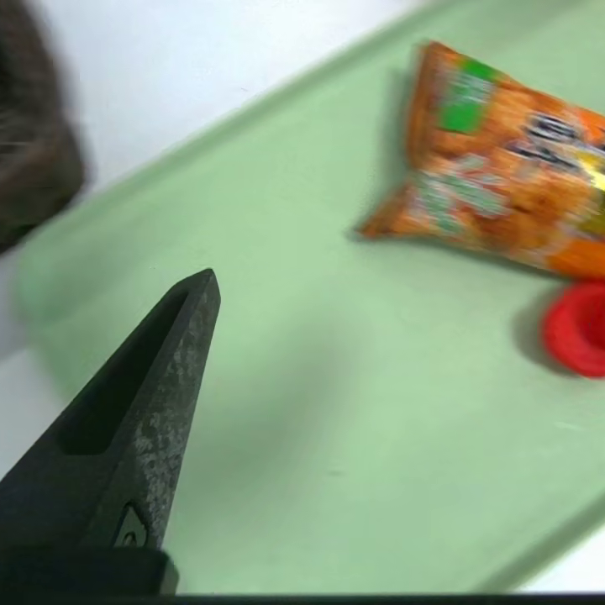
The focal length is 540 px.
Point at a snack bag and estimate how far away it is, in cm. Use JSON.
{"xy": [541, 187], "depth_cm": 22.8}
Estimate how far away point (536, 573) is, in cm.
24.8
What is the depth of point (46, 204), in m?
0.25
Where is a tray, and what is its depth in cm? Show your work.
Location: (407, 460)
Endpoints: (312, 71), (584, 534)
Size in the image = √((584 - 312)² + (534 - 71)²) = 537 px
Actual size ≈ 26.9 cm
Distance = focal length · actual size / size in the image = 540 · 26.9 / 537 = 27.1 cm
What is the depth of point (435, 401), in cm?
26.5
